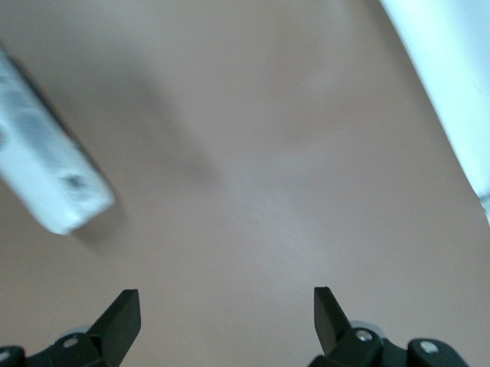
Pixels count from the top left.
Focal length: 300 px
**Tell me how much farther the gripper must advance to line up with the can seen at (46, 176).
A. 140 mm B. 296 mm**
A

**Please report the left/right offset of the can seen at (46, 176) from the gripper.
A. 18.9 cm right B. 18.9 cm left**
B

